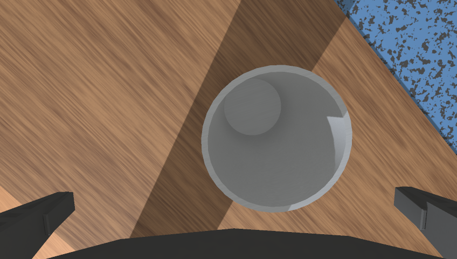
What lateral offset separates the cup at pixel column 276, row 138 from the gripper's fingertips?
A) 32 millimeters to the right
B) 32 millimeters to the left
A
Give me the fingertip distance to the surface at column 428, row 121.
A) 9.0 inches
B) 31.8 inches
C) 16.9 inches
A
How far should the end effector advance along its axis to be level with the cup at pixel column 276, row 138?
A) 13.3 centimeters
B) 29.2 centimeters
A
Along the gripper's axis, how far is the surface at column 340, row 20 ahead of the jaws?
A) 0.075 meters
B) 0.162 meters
B
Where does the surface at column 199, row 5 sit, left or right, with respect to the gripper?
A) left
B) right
A
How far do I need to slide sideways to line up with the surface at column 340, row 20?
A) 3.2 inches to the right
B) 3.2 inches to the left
A
